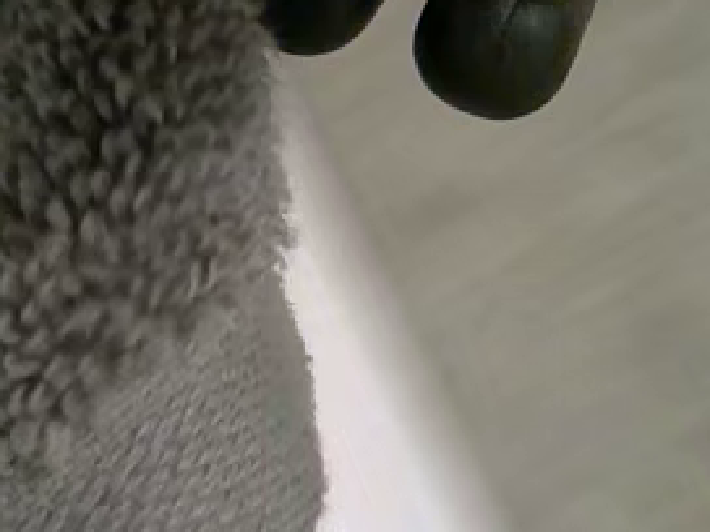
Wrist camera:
**From this vantage point, how far off is pixel x=619, y=16, in cm?**
61.6 cm

**How far is pixel x=392, y=105 from where the picture was taken, in cm?**
67.7 cm

**Give me the depth of pixel x=395, y=243. Report lengths in cm.**
69.0 cm

